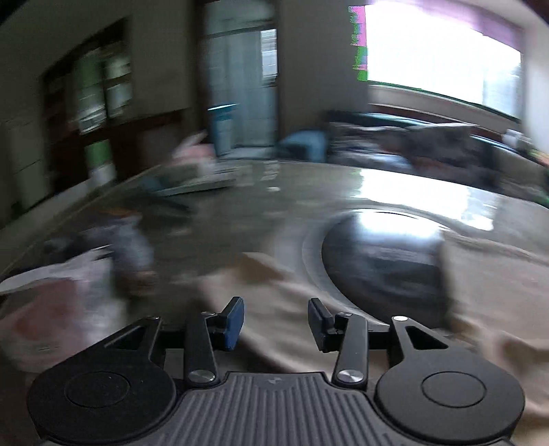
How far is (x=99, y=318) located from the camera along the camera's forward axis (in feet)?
0.492

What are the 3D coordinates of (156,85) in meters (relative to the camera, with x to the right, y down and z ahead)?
(-1.269, -1.672, 2.099)

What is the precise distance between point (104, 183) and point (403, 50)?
3977mm

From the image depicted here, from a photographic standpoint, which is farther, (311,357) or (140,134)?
(140,134)

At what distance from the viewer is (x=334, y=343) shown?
99mm

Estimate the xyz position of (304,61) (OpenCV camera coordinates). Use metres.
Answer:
(0.232, -1.480, 1.680)

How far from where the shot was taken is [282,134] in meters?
2.055

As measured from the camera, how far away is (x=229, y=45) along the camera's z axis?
3.264 meters

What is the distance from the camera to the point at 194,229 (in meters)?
0.322

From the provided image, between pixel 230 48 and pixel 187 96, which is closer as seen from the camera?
pixel 187 96

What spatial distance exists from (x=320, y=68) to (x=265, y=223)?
77.32 inches

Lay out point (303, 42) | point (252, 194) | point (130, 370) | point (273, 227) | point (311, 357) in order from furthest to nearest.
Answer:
point (303, 42) > point (252, 194) > point (273, 227) > point (311, 357) > point (130, 370)

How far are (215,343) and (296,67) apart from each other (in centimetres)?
220.9

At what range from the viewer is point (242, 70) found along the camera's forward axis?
357.0cm

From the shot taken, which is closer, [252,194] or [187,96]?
[252,194]

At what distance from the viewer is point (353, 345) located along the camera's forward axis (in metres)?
0.078

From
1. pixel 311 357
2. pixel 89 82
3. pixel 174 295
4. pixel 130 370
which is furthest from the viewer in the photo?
pixel 89 82

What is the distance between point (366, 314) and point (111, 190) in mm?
556

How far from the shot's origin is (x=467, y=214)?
0.357 metres

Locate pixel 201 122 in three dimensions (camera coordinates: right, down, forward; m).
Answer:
(-0.734, -1.190, 2.238)

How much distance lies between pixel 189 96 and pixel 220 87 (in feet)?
6.948

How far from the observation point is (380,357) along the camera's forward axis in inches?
6.04

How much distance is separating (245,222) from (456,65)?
3.056m
